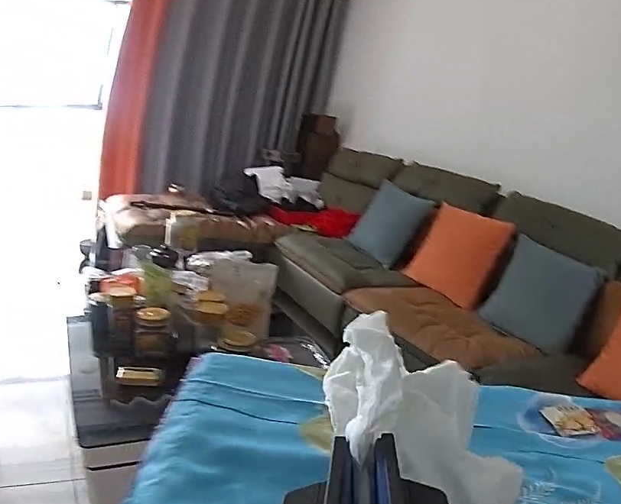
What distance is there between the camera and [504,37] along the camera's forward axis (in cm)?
238.0

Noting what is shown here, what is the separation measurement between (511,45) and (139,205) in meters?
2.34

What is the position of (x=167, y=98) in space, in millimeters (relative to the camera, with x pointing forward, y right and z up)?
(3439, -1126, 1228)

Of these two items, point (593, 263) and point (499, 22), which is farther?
point (499, 22)

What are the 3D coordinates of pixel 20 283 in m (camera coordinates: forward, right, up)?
(2.424, -1.737, -0.113)

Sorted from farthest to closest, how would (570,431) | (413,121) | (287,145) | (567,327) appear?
(287,145) → (413,121) → (567,327) → (570,431)

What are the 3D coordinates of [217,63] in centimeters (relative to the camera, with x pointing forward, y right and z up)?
(353.3, -76.2, 153.6)

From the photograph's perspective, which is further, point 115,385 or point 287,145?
point 287,145

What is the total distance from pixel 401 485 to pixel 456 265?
1.98 m

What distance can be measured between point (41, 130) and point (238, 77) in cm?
163.9

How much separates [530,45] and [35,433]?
2876 millimetres

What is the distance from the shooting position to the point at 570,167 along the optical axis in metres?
1.99

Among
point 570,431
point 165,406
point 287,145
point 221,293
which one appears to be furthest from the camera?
point 287,145

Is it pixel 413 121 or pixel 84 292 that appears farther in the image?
pixel 413 121

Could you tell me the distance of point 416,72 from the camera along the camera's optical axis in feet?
10.00

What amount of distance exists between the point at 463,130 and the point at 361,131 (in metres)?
1.08

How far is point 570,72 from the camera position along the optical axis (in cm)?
199.4

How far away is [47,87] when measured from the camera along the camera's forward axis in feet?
10.29

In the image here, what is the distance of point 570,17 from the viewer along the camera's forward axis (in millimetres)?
1986

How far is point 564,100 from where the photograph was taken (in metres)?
2.03

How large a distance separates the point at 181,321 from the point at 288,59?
3.24 metres

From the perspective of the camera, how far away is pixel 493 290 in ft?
6.16

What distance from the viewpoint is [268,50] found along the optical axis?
144.88 inches
